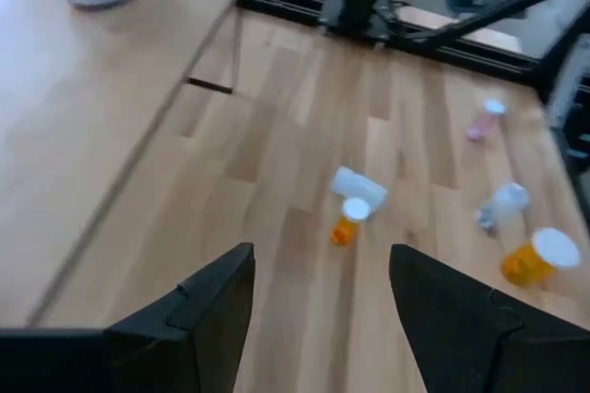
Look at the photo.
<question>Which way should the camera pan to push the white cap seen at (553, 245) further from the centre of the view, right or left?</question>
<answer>left</answer>
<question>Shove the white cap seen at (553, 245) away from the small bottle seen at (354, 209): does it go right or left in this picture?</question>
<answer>right</answer>
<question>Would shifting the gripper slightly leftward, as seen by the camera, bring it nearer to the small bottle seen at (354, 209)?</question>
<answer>no</answer>
